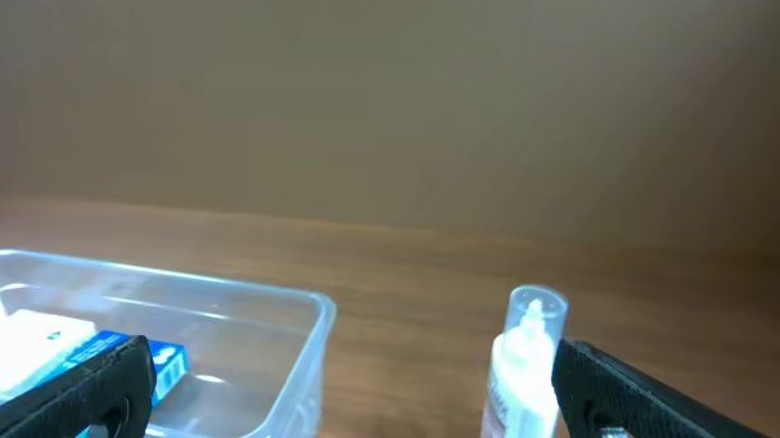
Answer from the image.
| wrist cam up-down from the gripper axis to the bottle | Down: 12 centimeters. |
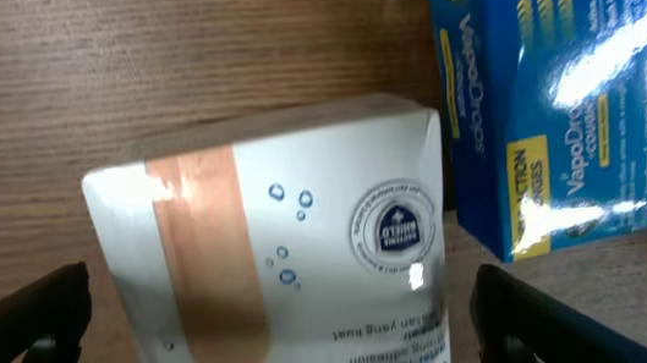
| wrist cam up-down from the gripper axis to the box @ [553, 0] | Up: 6 centimeters. |
